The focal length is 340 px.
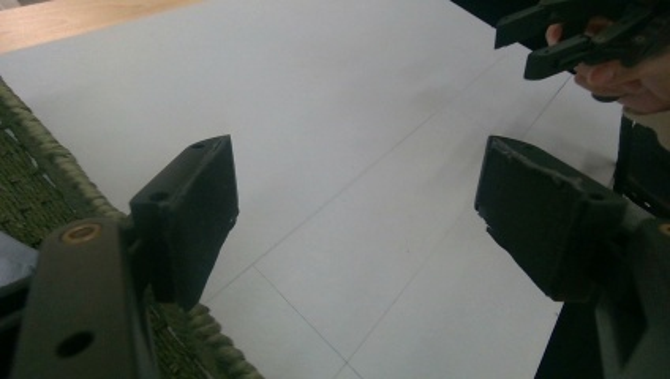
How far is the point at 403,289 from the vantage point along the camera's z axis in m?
0.265

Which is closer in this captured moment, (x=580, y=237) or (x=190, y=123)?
(x=580, y=237)

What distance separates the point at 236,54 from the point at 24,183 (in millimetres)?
229

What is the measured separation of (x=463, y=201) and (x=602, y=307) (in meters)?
0.271

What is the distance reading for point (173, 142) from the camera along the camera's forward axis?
29.2 cm

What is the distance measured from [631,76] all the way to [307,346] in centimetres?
31.8

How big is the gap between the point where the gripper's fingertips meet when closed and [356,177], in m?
0.210

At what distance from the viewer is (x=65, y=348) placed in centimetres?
4.8

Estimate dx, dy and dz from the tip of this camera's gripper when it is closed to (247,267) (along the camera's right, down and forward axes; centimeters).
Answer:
(-6.7, 6.1, 13.8)

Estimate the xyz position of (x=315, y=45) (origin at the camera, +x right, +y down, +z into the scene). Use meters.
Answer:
(-0.024, -0.178, 0.420)

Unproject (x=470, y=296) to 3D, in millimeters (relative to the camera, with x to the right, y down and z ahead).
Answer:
(109, 86, 275)

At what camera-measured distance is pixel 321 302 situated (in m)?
0.244

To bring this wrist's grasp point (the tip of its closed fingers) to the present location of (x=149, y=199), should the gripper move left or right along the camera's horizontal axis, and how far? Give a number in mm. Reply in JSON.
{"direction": "left", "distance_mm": 44}

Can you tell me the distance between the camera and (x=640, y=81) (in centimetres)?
28.0

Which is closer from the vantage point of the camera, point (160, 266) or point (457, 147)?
point (160, 266)

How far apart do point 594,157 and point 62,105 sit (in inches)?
22.43

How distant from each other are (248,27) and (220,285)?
0.315 m

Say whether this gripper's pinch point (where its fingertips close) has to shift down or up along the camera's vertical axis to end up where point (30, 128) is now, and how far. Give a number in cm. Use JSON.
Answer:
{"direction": "up", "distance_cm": 2.0}

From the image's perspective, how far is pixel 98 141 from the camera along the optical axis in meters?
0.276

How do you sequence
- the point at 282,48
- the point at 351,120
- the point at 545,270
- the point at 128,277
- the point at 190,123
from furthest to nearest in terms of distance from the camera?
the point at 282,48 → the point at 351,120 → the point at 190,123 → the point at 545,270 → the point at 128,277

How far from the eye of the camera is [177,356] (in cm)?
20.3

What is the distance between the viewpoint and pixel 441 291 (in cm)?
27.2

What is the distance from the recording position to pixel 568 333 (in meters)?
0.285

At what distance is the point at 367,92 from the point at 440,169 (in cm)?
12.3

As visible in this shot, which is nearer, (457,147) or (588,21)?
(588,21)

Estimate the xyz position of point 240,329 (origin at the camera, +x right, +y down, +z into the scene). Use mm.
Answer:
(-61, 91, 222)

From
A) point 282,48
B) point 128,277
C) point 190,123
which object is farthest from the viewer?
point 282,48
